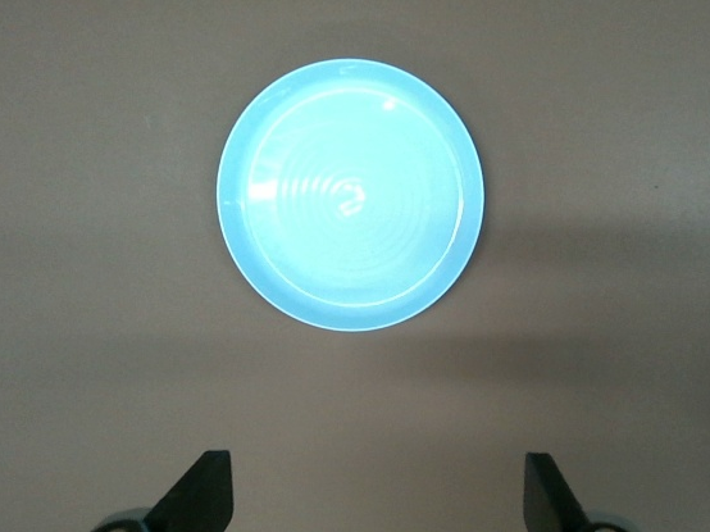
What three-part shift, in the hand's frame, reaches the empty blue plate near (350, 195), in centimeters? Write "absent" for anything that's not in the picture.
Left: 3.2 centimetres, up: 11.4 centimetres and forward: 20.3 centimetres.
